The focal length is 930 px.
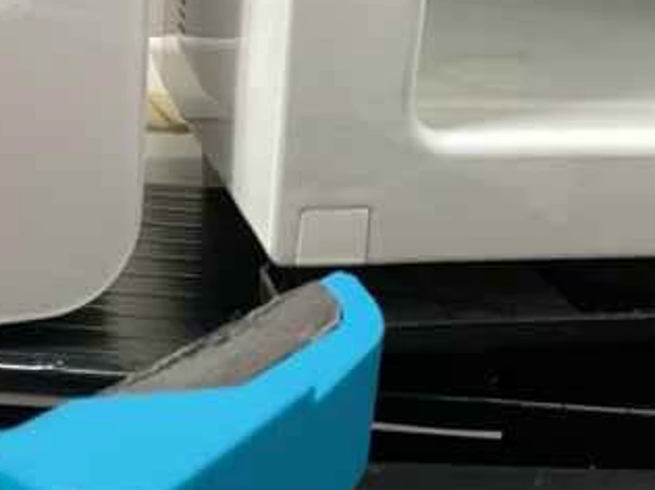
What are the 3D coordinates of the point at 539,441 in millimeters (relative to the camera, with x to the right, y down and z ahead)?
(59, 55, 276)

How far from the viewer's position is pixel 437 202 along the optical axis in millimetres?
250

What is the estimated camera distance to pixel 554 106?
28.5cm

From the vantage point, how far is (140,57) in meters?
0.24

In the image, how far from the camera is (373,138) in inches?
9.32

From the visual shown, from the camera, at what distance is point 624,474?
24.5 centimetres

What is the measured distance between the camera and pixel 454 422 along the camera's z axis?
27.6 centimetres

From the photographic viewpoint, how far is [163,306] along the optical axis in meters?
0.30

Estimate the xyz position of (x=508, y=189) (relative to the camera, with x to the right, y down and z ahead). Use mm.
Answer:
(47, -15, 253)

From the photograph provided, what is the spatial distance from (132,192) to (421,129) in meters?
0.08

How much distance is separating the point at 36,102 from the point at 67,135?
0.01 metres

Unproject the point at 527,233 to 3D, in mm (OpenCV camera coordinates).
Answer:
(53, -3, 260)

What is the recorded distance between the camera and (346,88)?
229 millimetres

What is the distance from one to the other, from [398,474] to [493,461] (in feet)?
0.16

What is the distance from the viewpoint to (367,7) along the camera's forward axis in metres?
0.22

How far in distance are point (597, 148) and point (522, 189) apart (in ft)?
0.07

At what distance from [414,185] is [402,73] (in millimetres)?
31
